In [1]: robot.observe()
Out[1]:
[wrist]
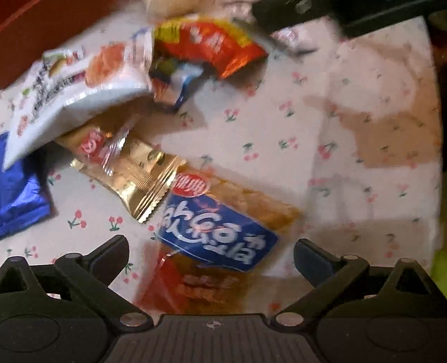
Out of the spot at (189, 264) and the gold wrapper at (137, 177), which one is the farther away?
Probably the gold wrapper at (137, 177).
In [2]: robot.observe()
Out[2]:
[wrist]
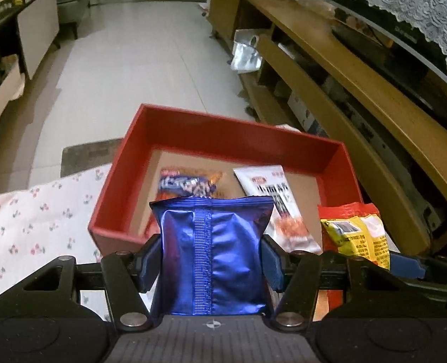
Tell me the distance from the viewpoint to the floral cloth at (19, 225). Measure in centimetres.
I'd estimate 24.8 cm.
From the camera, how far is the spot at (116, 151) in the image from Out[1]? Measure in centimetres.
Estimated at 16.3 cm.
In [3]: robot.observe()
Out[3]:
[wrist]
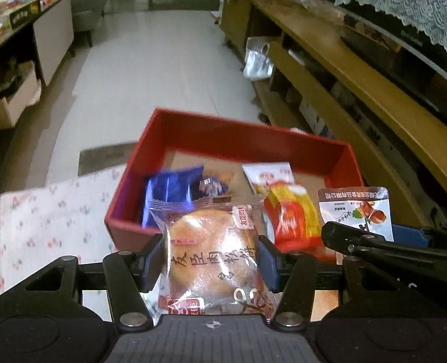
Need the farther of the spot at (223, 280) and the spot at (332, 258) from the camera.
That's the spot at (332, 258).
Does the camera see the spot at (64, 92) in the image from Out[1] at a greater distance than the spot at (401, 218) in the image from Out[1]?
no
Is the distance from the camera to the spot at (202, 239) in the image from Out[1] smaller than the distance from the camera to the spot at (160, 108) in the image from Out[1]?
yes
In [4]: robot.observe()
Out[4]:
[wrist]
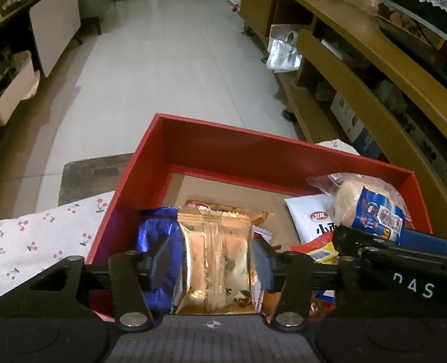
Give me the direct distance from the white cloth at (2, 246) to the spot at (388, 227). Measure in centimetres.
Approximately 35.5 cm.
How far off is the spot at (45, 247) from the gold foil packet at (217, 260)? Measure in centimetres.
About 17.9 cm apart.
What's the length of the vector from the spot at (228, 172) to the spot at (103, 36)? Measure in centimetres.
They're about 140.1 cm apart.
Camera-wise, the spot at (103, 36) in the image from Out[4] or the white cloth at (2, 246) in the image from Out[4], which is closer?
Closer: the white cloth at (2, 246) in the image from Out[4]
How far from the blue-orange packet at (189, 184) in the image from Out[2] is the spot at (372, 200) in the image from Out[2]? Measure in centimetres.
Roughly 31.8 cm in a straight line.
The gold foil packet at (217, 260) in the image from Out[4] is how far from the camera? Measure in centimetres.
It's 15.5 cm away.
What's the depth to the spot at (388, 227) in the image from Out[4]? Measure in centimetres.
The depth is 16.9 cm.
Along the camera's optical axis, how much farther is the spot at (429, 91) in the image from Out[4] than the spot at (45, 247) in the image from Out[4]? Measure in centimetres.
Just about 9.0 cm.
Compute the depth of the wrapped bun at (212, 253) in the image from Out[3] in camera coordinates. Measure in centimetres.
The camera is 13.7 cm from the wrapped bun at (212, 253) in the image from Out[3].
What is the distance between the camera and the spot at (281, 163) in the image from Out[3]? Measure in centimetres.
38.6 cm, roughly.
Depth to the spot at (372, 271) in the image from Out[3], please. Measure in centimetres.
The depth is 8.1 cm.
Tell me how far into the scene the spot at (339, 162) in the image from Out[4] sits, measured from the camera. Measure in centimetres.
Its depth is about 24.9 cm.
